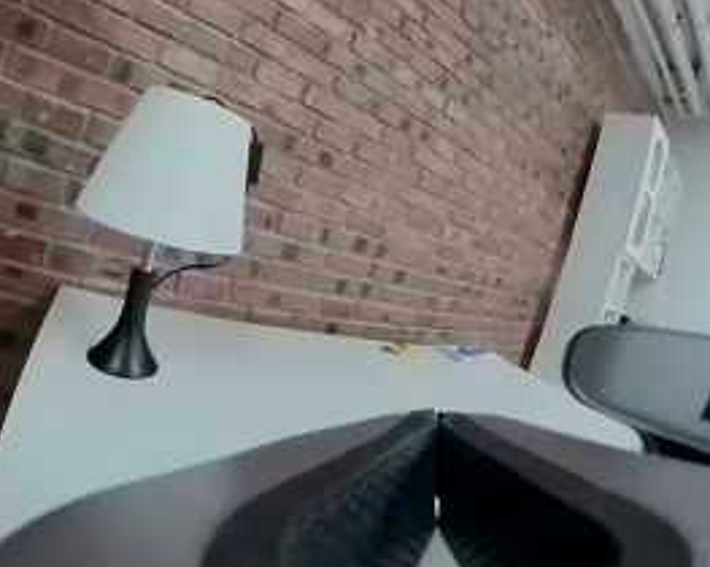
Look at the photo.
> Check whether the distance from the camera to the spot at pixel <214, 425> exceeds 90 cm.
No
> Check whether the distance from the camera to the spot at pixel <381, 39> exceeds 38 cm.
Yes
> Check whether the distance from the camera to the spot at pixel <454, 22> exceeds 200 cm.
No
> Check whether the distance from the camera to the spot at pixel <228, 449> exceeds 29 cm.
Yes
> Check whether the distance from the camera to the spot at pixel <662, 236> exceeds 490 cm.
No
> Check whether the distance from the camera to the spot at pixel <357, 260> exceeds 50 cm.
Yes
